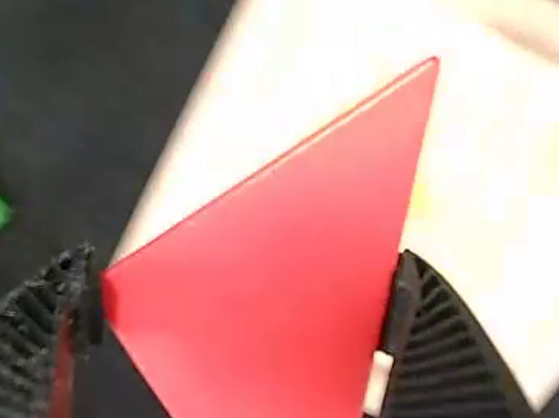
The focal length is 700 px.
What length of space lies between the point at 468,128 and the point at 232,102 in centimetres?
6.2

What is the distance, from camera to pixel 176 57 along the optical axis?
17.8 cm

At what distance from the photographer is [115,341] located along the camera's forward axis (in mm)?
213

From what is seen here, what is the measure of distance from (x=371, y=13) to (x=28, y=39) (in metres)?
0.088

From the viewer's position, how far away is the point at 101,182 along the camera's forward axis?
191mm

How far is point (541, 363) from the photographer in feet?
0.728

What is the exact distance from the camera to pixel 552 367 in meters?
0.223

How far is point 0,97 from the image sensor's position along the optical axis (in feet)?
0.591

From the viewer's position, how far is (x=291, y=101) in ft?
0.597

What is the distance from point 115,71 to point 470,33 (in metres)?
0.090

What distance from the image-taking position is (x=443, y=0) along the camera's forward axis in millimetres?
174

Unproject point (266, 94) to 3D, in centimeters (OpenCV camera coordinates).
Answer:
(-0.3, -3.0, 18.1)

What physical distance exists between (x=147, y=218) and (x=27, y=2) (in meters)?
0.066

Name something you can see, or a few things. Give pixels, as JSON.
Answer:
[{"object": "red triangle", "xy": [284, 279]}]

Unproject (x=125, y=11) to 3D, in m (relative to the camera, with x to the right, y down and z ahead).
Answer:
(-0.039, -0.050, 0.172)
